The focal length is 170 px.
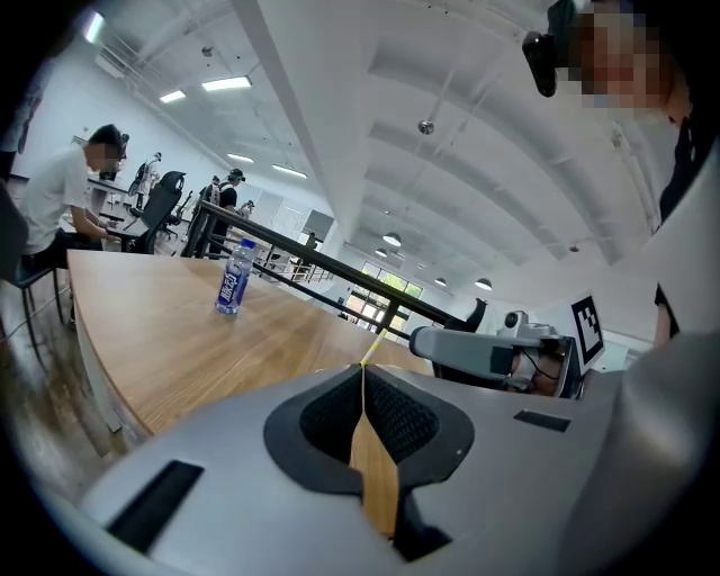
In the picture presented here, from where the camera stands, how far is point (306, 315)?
677 millimetres

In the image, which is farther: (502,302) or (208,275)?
(502,302)

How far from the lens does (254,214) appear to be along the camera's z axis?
4.75 meters

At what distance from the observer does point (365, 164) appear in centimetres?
371.0

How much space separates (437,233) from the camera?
5184 millimetres

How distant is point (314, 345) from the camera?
1.574 ft

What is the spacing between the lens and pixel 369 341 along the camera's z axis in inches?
28.82

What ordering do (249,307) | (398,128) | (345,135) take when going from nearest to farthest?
(249,307)
(345,135)
(398,128)

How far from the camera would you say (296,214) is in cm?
494.7

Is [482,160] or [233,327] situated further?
[482,160]

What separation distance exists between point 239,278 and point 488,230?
5314mm

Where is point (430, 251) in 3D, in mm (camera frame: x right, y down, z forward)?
(2589, -1271, 5982)

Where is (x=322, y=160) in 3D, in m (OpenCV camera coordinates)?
(-0.538, -1.768, 2.047)

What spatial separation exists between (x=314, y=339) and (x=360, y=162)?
163.20 inches

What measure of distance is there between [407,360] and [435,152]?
147.38 inches

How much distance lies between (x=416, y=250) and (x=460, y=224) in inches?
79.93

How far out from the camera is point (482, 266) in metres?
5.56
